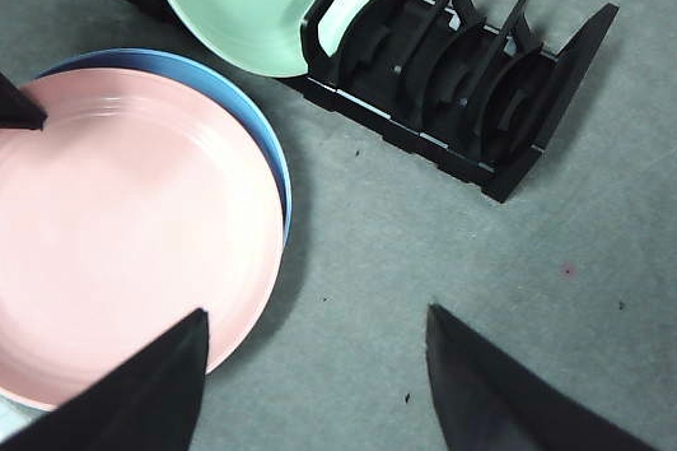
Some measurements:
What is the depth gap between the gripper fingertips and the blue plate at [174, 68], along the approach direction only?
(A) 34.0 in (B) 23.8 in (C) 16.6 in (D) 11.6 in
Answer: (D) 11.6 in
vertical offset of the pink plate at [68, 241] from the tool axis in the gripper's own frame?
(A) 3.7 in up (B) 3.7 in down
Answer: (B) 3.7 in down
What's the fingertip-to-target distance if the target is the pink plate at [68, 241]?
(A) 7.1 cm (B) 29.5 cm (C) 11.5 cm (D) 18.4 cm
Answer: (B) 29.5 cm
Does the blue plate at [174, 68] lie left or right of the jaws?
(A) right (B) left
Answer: (B) left
